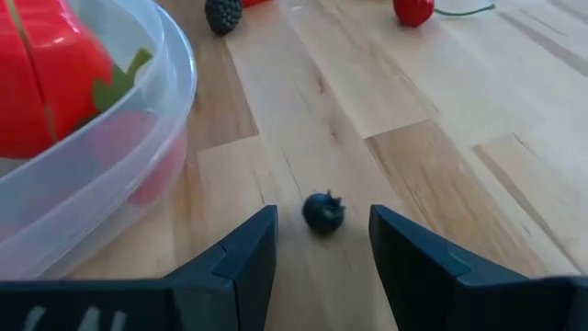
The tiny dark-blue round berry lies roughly 3 mm from the fingertips.
